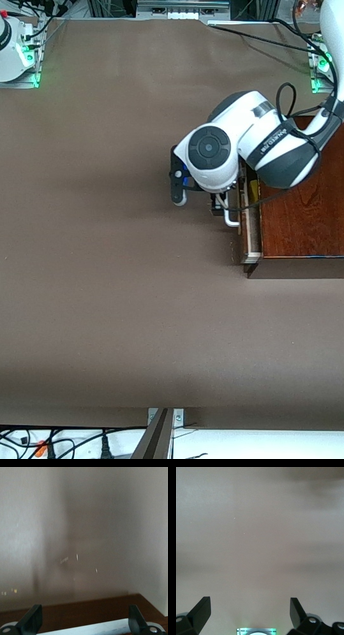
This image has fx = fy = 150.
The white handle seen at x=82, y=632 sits two hundred four millimetres from the camera.
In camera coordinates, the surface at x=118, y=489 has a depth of two hundred sixty millimetres.
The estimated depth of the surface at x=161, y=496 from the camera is two hundred seventy-eight millimetres.
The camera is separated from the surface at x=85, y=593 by two hundred ninety-five millimetres.
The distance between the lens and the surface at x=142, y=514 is two hundred seventy-nine millimetres.
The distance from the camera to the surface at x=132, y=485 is two hundred sixty-three millimetres.
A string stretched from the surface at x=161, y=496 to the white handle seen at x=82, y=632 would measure two hundred eighty millimetres.
